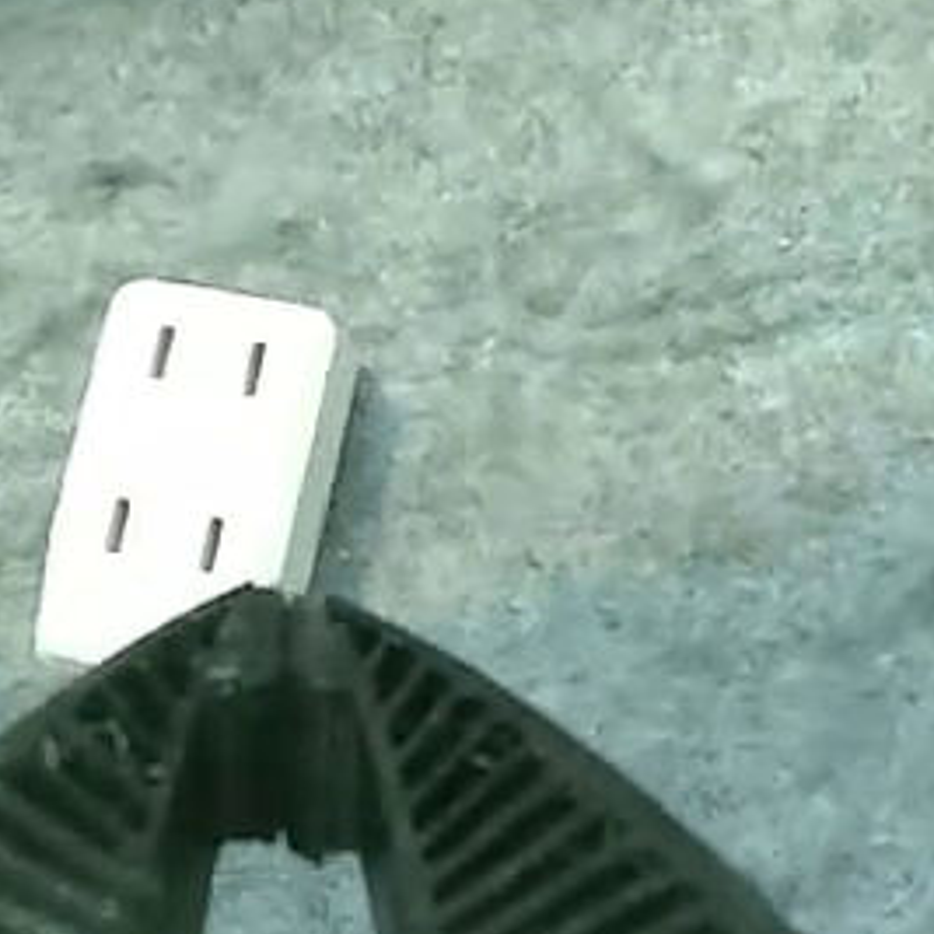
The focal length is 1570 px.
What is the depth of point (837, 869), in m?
0.20
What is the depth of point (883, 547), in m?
0.21
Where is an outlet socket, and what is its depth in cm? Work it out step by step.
Position in the image: (187, 467)
Edges: (69, 458), (325, 515)
Apparent span = sqrt((325 - 69)**2 + (515 - 458)**2) = 262 px
Actual span ~ 3.2 cm
Distance from the camera = focal length * actual span / apparent span = 1570 * 3.2 / 262 = 19.2 cm
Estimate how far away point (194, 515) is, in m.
0.19
